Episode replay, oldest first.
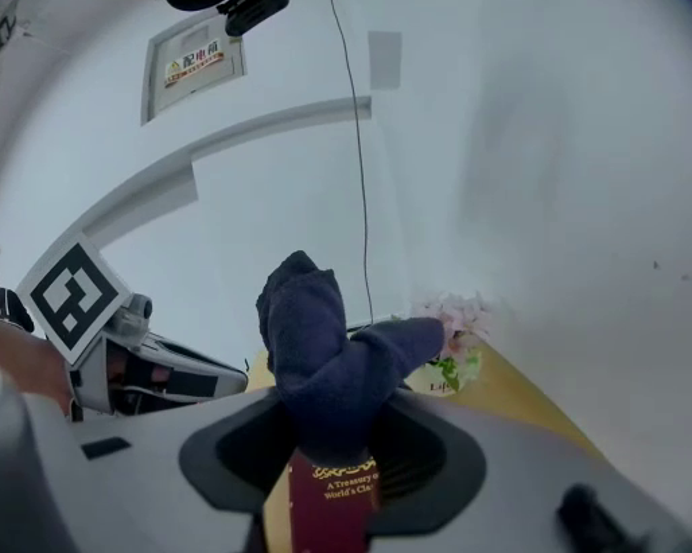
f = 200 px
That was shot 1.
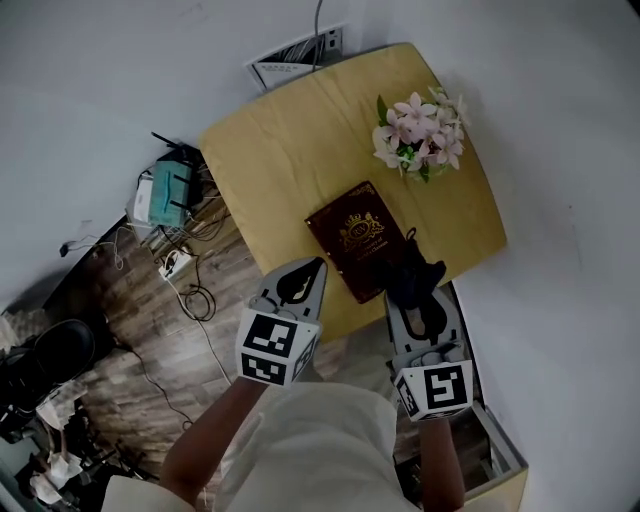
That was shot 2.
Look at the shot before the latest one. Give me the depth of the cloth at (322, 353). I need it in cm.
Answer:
9.0 cm.
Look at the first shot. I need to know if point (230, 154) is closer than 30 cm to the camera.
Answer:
No.
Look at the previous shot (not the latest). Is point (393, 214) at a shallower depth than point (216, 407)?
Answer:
No.
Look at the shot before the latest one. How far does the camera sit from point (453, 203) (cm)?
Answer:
48.4 cm.
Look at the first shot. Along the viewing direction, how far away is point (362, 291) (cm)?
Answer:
73.8 cm.
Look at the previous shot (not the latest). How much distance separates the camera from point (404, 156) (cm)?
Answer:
62.0 cm.
